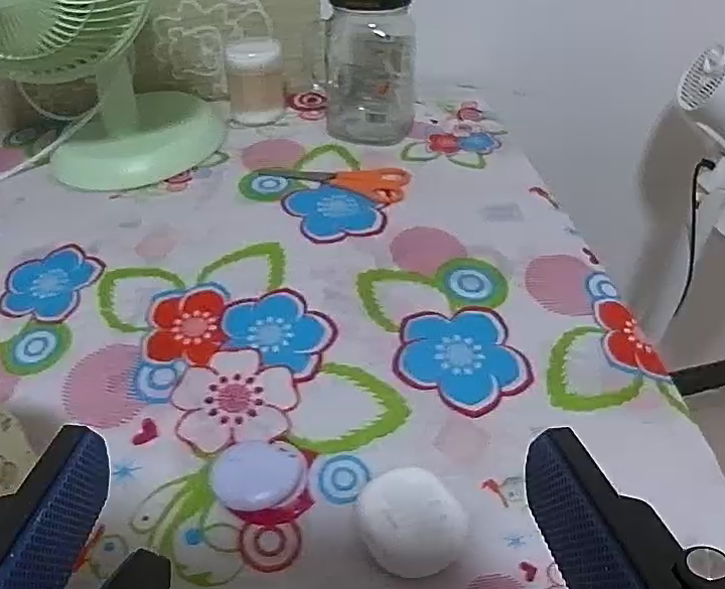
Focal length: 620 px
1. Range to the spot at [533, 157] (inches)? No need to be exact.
Approx. 30 in
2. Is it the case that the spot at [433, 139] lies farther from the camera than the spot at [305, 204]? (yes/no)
Yes
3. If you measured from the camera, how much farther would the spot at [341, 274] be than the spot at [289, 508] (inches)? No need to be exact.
Approx. 5 in
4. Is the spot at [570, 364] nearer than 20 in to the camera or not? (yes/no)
Yes
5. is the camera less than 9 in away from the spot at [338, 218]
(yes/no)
No
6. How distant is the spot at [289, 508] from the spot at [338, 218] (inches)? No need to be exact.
Approx. 9 in
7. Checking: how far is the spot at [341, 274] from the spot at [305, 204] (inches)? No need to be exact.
Approx. 4 in
